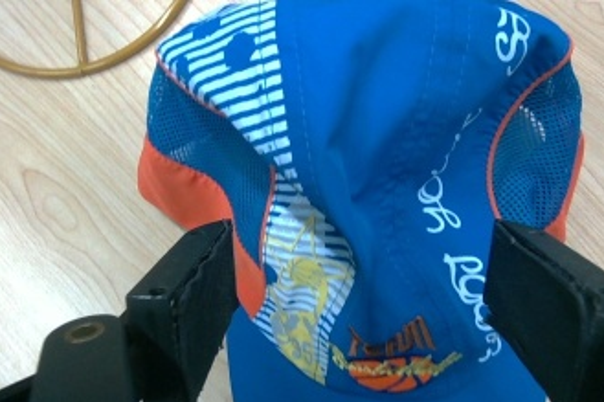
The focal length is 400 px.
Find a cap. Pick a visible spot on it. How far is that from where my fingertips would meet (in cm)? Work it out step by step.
Where the fingertips would meet: pixel (359, 243), depth ≈ 11.2 cm
Cap: pixel (364, 123), depth ≈ 9.6 cm
Ahead = object depth − fingertip depth = 9.6 − 11.2 = -1.6 cm
Right of the fingertips ≈ 0.0 cm
Down from the fingertips ≈ -3.0 cm
Distance = √(ahead² + right² + down²) = √((-1.6)² + 0.0² + (-3.0)²) = 3.4 cm
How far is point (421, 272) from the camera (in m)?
0.136
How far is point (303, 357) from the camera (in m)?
0.158
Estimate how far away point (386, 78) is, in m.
0.113
